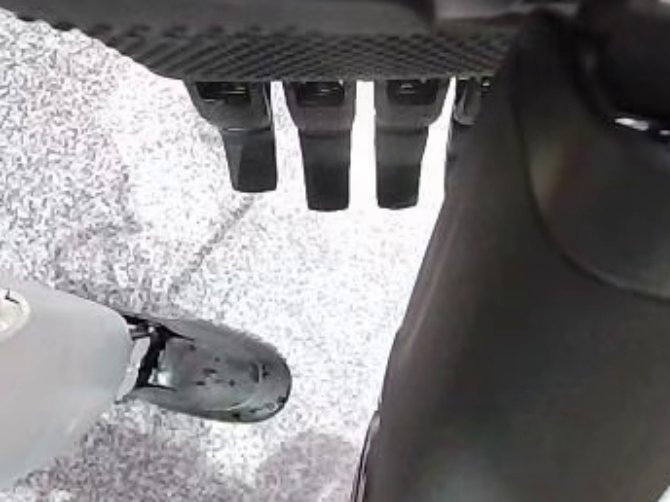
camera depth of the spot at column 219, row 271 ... 48.8 cm.
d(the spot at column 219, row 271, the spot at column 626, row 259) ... 45.8 cm.
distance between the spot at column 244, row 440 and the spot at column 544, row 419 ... 44.4 cm.
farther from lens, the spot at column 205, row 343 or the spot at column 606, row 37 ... The spot at column 205, row 343.
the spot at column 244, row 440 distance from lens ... 47.0 cm.
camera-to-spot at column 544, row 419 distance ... 5.7 cm.
